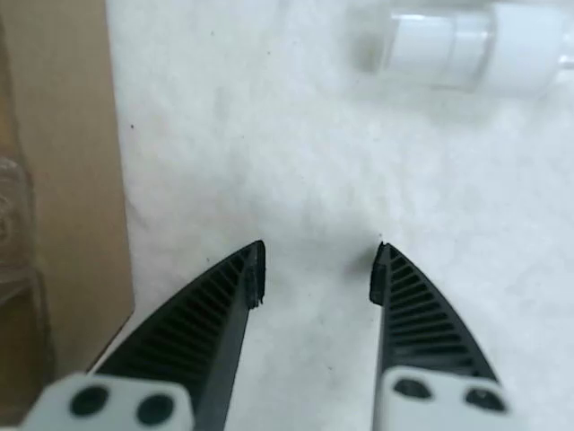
Along the viewing direction, how far away is the cardboard box at (73,180)? 8.4 centimeters
I need the actual distance from point (348,41) to point (219,19), not the on-screen one. 3.6 centimeters
depth of point (533,323) 12.9 centimeters
Could you estimate how far point (188,64) is from the camera? 11.2 centimeters
For this image, determine the depth of point (262,267). 11.9 centimeters
For my depth test, please say which of point (75,225) and point (456,307) is the farther object. Point (456,307)
At what distance from the camera does point (348,41) appear? 11.2 centimeters
